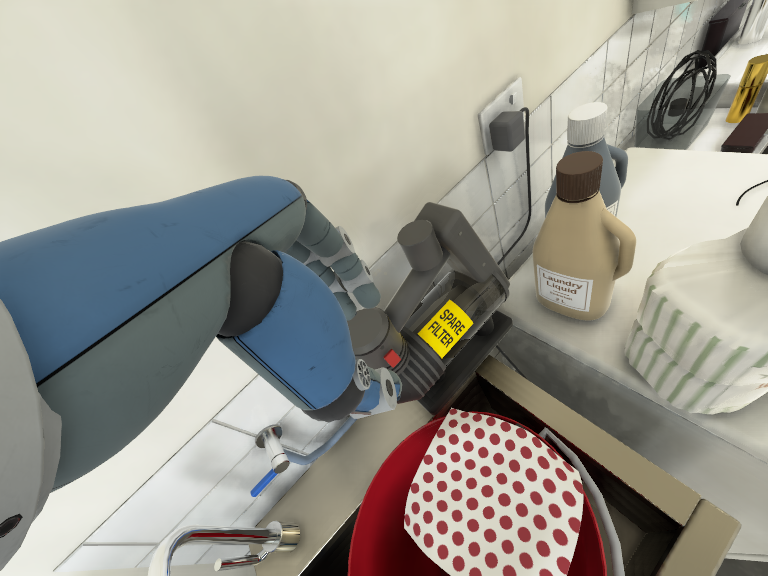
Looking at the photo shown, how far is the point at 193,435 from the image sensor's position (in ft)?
1.317

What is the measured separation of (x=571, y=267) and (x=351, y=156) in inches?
14.77

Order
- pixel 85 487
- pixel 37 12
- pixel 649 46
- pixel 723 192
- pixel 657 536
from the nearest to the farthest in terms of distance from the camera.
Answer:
pixel 37 12 < pixel 85 487 < pixel 657 536 < pixel 723 192 < pixel 649 46

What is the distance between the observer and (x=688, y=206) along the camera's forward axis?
23.71 inches

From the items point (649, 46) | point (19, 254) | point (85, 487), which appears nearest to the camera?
point (19, 254)

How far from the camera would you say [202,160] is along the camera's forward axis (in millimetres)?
285

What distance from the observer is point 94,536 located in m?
0.372

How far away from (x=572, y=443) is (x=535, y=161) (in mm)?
535

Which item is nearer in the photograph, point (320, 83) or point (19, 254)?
point (19, 254)

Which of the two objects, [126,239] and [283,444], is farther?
[283,444]

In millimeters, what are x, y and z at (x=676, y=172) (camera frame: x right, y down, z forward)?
(665, -263, 663)

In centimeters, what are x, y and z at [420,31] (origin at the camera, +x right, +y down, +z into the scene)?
(4.5, -31.8, 36.2)

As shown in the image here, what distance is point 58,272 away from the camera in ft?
0.204

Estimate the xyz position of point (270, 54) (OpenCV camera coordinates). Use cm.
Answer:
(-11.0, -22.7, 28.3)

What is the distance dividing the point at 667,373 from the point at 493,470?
0.272m

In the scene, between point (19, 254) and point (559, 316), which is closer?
point (19, 254)

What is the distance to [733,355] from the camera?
0.294 m

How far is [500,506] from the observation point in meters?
0.333

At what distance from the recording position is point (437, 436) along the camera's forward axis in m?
0.398

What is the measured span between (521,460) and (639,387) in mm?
274

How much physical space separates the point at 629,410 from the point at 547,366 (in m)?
0.156

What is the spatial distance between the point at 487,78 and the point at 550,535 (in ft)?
1.968

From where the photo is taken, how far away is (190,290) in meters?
0.083
